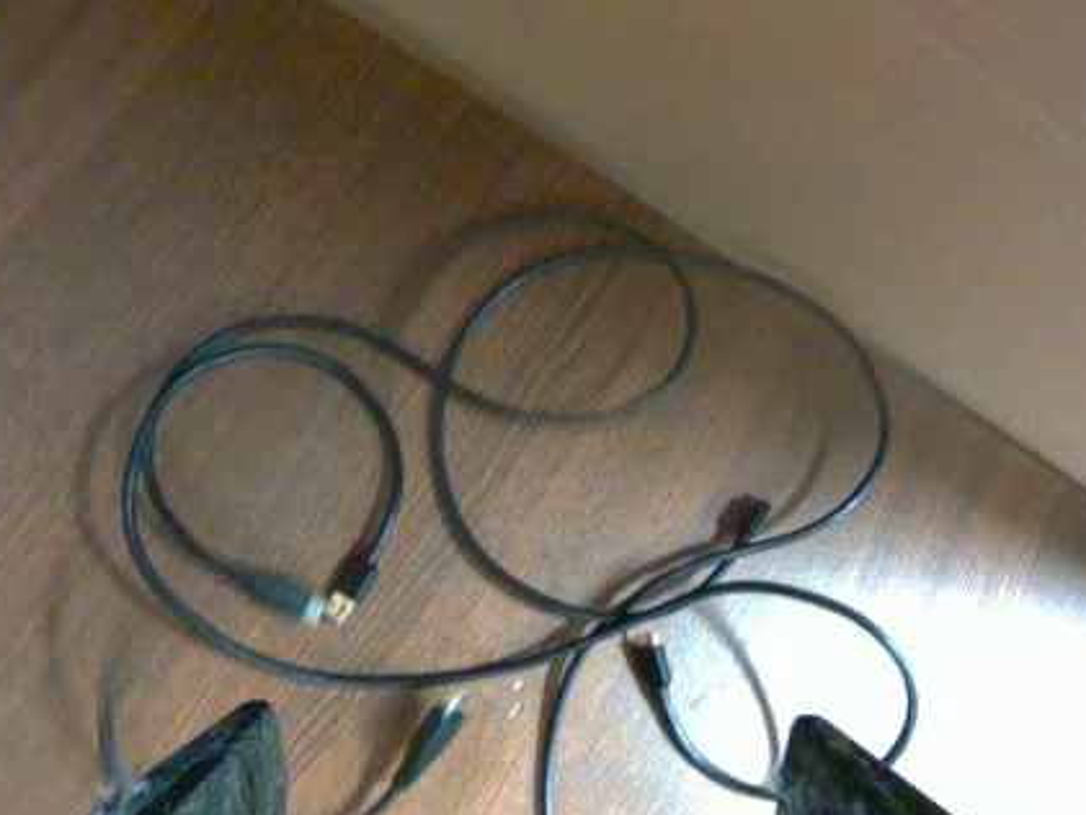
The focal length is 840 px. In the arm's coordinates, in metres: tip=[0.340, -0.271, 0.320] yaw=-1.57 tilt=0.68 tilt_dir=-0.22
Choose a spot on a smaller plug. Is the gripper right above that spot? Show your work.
Smaller plug: pixel (444, 720)
Spot straight below the gripper: (418, 682)
Offset right in the image ≈ 0.014 m
Offset up in the image ≈ -0.018 m
Image right, in the arm's axes = (cos(yaw), sin(yaw)) = (cos(-1.57), sin(-1.57)) = (0.001, -1.000)
Image up, in the arm's axes = (-sin(yaw), cos(yaw)) = (1.000, 0.001)
Move = offset right * image right + offset up * image up = 0.014 * (0.001, -1.000) + (-0.018) * (1.000, 0.001) = (-0.018, -0.014) m
Target = tip + move = (0.340, -0.271) + (-0.018, -0.014) = (0.322, -0.285) m
Length of the move = sqrt((-0.018)^2 + (-0.014)^2) = 0.023 m
Lined up (within 0.02 m)? 0.023 >= 0.02, so no
